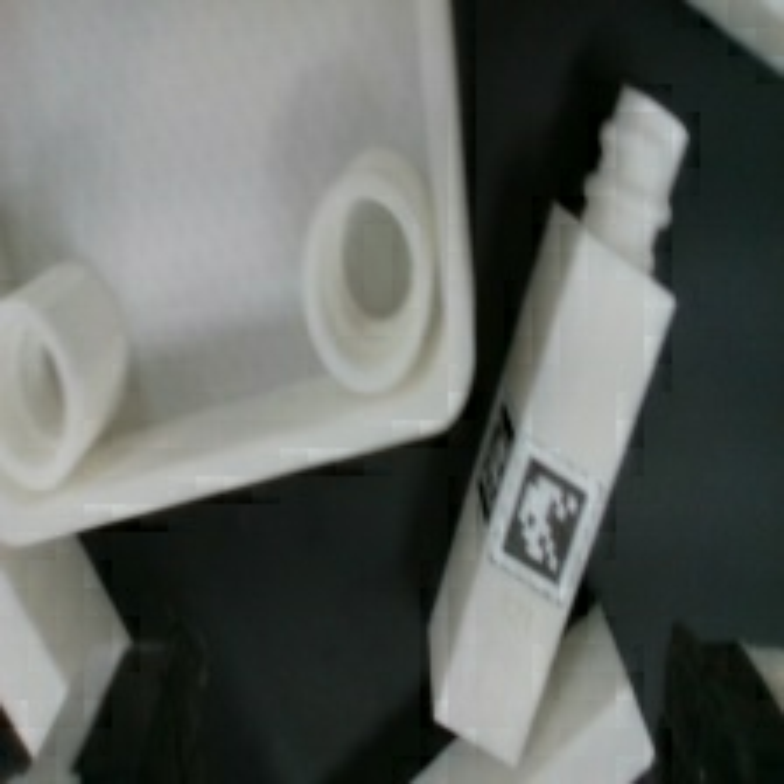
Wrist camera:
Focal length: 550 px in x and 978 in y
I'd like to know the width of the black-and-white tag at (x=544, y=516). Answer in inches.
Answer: 1.2 inches
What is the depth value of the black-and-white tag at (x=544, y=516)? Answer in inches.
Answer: 6.7 inches
